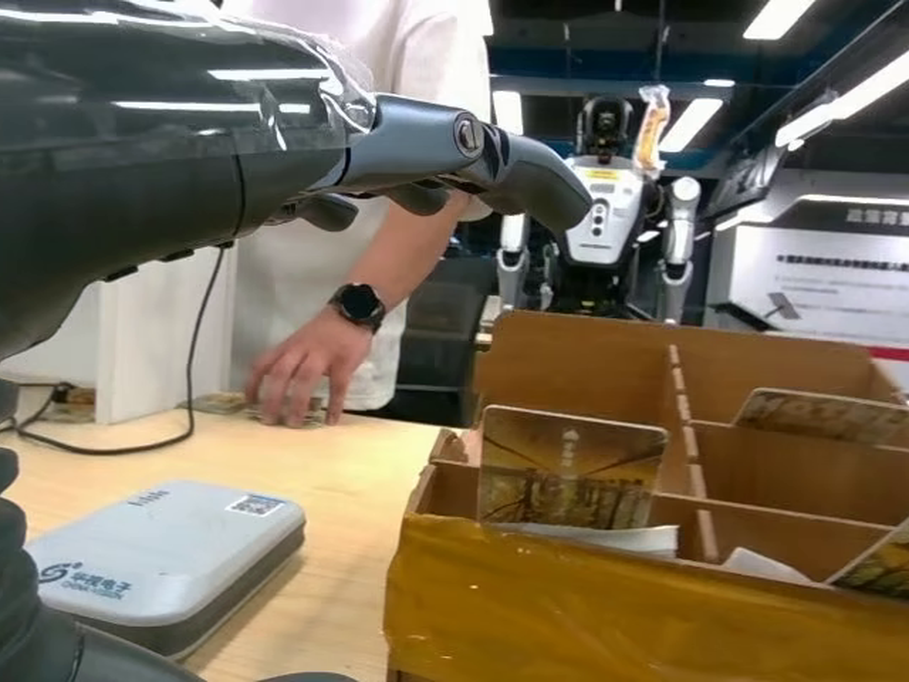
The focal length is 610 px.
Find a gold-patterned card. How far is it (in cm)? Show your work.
Position in the image: (567, 465)
Opposite edges: (482, 463), (655, 474)
Span in the image = sqrt((655 - 482)^2 + (474 - 463)^2) = 173 px
True span: about 5.4 cm
Distance from the camera = focal length * true span / span in the image = 610 * 5.4 / 173 = 19.0 cm
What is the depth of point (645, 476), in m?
0.189
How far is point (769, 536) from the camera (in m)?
0.214
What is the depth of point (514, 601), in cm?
19.6
